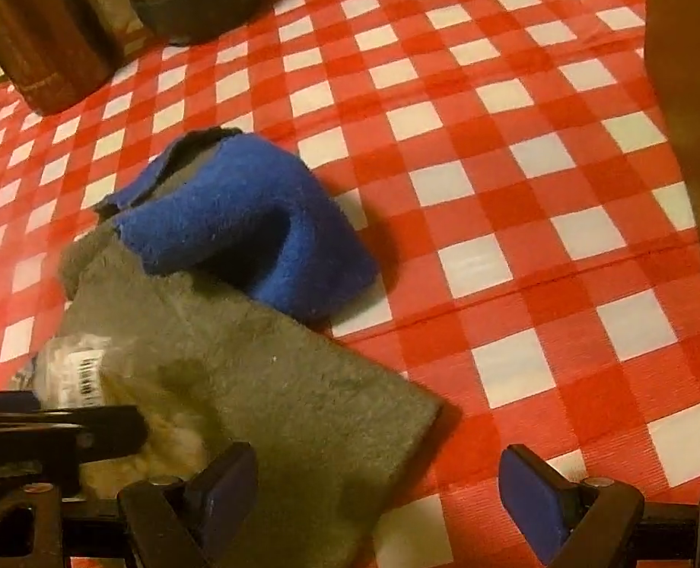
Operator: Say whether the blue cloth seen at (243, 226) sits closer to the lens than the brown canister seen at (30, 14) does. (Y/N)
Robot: Y.
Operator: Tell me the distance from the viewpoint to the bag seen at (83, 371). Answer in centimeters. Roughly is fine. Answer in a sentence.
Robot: The scene depth at the bag seen at (83, 371) is 19 cm.
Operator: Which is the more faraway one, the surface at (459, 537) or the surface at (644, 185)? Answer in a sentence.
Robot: Between the surface at (459, 537) and the surface at (644, 185), the object deeper in the scene is the surface at (644, 185).
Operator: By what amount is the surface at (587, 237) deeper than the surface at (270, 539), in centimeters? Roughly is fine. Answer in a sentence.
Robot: The camera's distance to the surface at (587, 237) is greater than its distance to the surface at (270, 539) by 5 cm.
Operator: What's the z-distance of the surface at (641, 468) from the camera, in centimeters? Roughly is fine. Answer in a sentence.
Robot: From where the picture was taken, the surface at (641, 468) is about 18 cm away.
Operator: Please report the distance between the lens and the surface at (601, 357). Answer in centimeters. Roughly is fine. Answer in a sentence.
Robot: From the lens, the surface at (601, 357) is about 20 cm away.
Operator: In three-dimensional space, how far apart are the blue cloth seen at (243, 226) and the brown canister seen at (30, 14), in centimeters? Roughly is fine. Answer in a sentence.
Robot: The blue cloth seen at (243, 226) and the brown canister seen at (30, 14) sit about 37 cm from each other.
